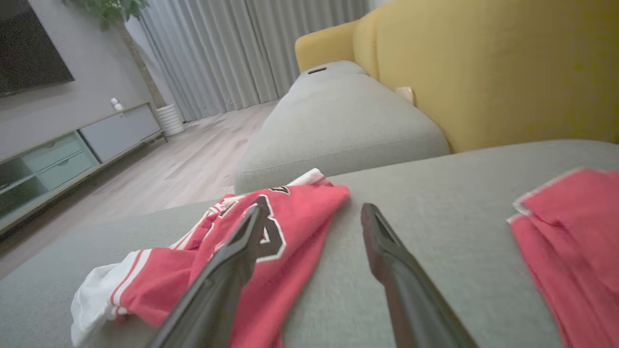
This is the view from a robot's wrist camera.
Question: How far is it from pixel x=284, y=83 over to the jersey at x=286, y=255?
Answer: Estimated: 12.2 feet.

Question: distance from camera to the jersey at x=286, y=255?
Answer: It's 0.7 feet away.

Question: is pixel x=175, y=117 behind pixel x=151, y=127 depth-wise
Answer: Yep.

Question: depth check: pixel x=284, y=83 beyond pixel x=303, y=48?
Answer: Yep.

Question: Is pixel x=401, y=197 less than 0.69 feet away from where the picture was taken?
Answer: Nope.

